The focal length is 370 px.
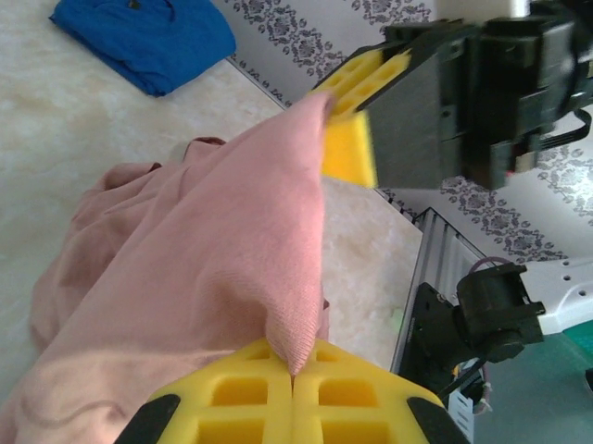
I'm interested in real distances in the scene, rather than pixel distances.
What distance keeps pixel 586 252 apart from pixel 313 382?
763 millimetres

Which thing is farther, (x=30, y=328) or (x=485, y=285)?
(x=485, y=285)

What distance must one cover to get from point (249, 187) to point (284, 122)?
32mm

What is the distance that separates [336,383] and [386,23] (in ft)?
2.08

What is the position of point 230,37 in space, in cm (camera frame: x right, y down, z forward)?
(-10.1, -31.5, 60.7)

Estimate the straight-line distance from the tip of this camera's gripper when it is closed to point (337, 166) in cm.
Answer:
8.8

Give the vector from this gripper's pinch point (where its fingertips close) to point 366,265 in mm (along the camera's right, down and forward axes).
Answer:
(104, 22, 411)

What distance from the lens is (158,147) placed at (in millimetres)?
426

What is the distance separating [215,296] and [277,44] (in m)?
0.67

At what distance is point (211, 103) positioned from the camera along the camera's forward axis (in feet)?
1.73

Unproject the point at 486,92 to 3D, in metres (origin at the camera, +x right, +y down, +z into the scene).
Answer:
(0.081, -0.055, 0.148)

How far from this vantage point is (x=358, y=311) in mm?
446

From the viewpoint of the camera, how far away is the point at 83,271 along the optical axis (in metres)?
0.26

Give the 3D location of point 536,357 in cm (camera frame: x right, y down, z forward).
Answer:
(41.4, 22.3, 60.5)

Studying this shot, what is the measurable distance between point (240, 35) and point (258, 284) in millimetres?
714

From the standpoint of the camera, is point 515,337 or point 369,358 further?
point 369,358

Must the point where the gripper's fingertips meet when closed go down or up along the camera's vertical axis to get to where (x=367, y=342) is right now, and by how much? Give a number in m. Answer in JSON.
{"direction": "down", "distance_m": 0.103}

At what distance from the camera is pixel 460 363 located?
0.48 metres

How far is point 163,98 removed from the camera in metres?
0.48

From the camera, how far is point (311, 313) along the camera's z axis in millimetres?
76

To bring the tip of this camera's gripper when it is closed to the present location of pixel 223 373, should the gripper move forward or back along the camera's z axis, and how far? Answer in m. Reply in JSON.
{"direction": "back", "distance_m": 0.021}

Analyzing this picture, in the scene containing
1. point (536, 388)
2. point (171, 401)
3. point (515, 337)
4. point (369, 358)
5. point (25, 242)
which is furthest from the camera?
point (536, 388)

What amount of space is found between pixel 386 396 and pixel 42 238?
1.067 ft

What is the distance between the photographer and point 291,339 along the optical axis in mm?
74

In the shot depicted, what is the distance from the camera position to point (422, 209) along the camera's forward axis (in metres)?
0.71

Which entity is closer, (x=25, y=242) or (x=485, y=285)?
(x=25, y=242)

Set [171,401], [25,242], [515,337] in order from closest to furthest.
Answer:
1. [171,401]
2. [25,242]
3. [515,337]
